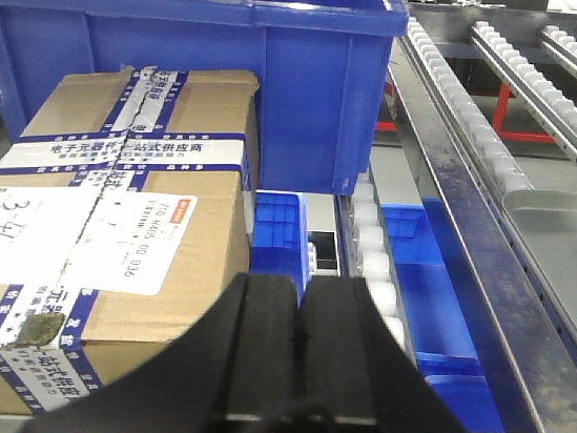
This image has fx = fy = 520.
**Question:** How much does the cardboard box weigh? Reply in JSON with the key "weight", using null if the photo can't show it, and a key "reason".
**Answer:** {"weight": null, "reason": "The photo does not show how heavy the box is."}

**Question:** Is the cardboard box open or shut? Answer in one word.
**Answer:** Shut

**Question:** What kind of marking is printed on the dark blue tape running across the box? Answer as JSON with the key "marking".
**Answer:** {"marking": "white Chinese characters"}

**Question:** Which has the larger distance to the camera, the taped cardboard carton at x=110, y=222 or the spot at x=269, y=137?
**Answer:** spot at x=269, y=137

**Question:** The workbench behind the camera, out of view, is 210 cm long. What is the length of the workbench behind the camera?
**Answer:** The workbench behind the camera is 210 cm long.

